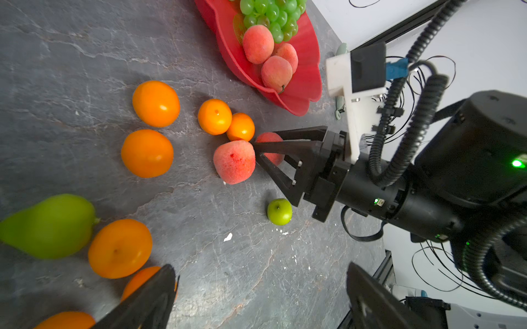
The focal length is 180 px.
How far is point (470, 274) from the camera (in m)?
0.15
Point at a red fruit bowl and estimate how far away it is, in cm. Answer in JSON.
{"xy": [213, 11], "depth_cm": 16.4}
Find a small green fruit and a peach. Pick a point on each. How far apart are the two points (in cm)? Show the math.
Small green fruit: at (279, 208), depth ≈ 22.4 cm
Peach: at (258, 41), depth ≈ 23.1 cm
Offset in the image plane ≈ 19.6 cm
Depth offset = 23.1 − 22.4 = 0.7 cm
Total distance = √(offset in the image plane² + depth offset²) = √(19.6² + 0.7²) = 19.6 cm
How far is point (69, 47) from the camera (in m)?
0.13
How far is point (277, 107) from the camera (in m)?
0.30
